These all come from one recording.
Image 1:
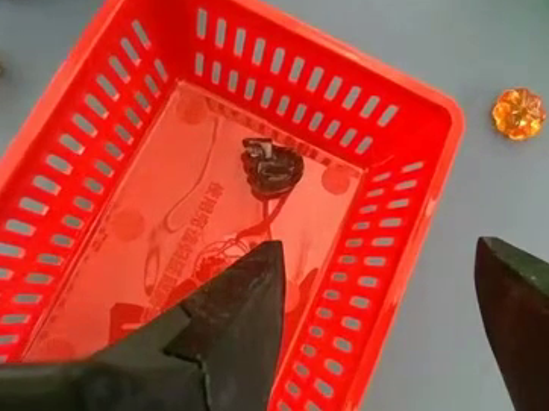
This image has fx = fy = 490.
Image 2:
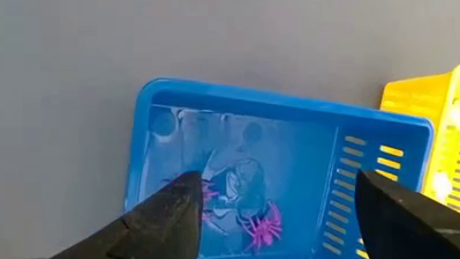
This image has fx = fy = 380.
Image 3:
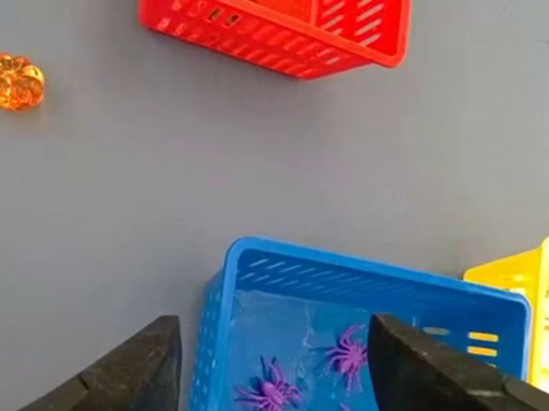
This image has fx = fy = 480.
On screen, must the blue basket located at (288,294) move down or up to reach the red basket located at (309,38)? Up.
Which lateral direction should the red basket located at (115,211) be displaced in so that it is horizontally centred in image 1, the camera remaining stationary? Right.
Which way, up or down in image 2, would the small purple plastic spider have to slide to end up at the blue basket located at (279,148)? Up.
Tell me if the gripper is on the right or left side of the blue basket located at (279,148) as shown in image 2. Left.
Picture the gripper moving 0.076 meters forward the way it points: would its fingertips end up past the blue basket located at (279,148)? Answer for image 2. No.
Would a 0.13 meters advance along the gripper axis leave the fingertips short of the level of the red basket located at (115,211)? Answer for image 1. No.
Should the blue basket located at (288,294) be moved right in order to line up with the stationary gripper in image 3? No.
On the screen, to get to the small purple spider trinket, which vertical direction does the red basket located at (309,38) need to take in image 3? Down.
